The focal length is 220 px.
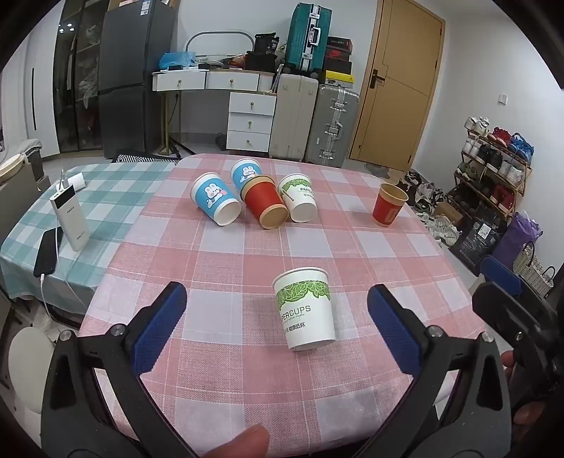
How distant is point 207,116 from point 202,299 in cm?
214.8

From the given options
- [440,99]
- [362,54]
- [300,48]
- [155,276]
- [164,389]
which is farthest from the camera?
[440,99]

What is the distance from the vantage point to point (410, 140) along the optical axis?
2300 millimetres

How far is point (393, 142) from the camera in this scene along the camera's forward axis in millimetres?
2313

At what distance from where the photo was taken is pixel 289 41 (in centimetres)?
130.2

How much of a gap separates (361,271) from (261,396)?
0.261m

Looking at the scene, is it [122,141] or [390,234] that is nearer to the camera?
[390,234]

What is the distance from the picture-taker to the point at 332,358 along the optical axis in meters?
0.225

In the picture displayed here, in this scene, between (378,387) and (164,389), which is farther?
(378,387)

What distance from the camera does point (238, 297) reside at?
281mm

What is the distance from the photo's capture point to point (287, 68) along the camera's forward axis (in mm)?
1392

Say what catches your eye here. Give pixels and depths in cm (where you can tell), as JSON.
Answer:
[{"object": "pink checked tablecloth", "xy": [225, 260], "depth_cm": 33.0}, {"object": "door", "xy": [398, 81], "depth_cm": 183.3}, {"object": "white leaf cup", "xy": [299, 197], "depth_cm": 41.3}, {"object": "black phone", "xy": [48, 252]}, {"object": "white power bank", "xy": [71, 218]}, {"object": "red cup", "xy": [266, 200], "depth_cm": 38.4}]

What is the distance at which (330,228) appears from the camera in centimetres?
43.8

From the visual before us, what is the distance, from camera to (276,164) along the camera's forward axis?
2.170 feet

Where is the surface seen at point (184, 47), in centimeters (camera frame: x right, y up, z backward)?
(-87.3, 166.1, -142.8)

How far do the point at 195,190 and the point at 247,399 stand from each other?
1.139 feet

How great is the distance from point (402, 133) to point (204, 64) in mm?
2349

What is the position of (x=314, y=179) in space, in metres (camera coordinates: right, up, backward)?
(0.109, 0.121, -0.613)
